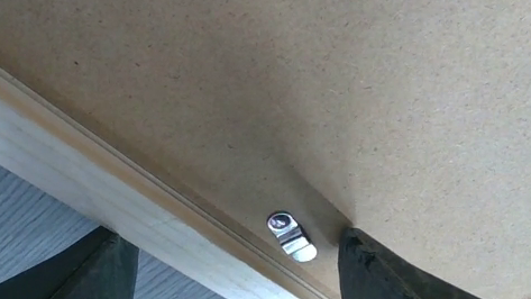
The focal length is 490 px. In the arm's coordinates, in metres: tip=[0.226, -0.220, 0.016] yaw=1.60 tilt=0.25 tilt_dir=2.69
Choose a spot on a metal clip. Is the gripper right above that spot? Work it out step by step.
Metal clip: at (284, 228)
Going straight down, the gripper lands at: (239, 234)
Gap right in the picture ≈ 0.014 m
Gap up in the picture ≈ 0.004 m
Picture right, in the arm's axes = (cos(yaw), sin(yaw)) = (cos(1.60), sin(1.60)) = (-0.029, 1.000)
Picture up, in the arm's axes = (-sin(yaw), cos(yaw)) = (-1.000, -0.029)
Move = gap right × picture right + gap up × picture up = 0.014 × (-0.029, 1.000) + 0.004 × (-1.000, -0.029) = (-0.004, 0.014) m
Target = tip + move = (0.226, -0.220) + (-0.004, 0.014) = (0.222, -0.206) m
Length of the move = √((-0.004)² + 0.014²) = 0.015 m
Lined up (within 0.02 m)? 0.015 < 0.02, so yes
